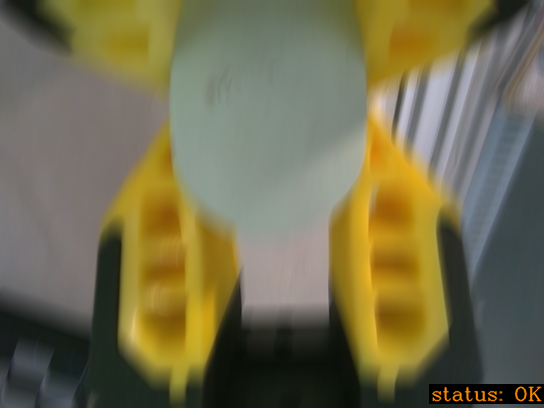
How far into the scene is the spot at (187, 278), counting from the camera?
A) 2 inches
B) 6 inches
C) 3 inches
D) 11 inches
C)
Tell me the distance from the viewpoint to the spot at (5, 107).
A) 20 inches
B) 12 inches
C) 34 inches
B)
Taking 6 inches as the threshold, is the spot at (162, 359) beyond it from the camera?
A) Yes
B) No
B)
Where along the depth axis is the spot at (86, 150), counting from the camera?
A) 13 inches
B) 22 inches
A)
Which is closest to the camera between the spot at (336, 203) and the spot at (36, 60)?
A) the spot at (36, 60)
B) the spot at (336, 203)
B)
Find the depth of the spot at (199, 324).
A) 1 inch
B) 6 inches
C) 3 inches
C)
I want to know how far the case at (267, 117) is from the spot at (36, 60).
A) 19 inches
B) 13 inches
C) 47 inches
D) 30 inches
B)
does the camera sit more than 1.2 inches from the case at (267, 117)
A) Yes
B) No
A)
